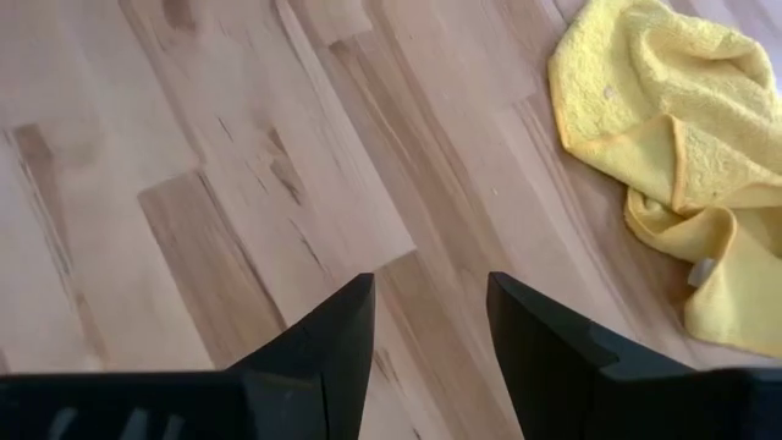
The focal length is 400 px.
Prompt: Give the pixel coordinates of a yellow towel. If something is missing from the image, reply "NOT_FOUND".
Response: (666, 159)

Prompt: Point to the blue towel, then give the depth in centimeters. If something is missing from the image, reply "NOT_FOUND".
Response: NOT_FOUND

